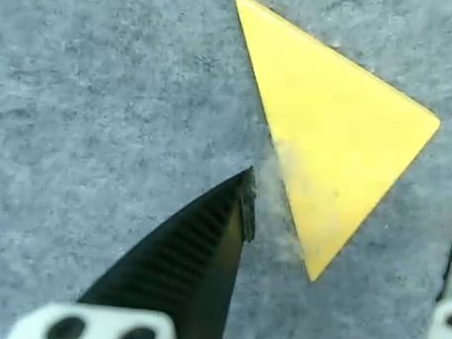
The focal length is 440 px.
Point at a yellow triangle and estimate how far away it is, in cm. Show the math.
Location: (346, 132)
Edge pixels: (272, 137), (411, 100)
Size in pixels = sqrt((411 - 272)^2 + (137 - 100)^2) = 144 px
True size ≈ 4.3 cm
Depth = focal length * true size / size in pixels = 440 * 4.3 / 144 = 13.1 cm
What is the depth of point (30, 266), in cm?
16.7
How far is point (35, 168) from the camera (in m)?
0.15
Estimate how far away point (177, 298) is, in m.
0.09
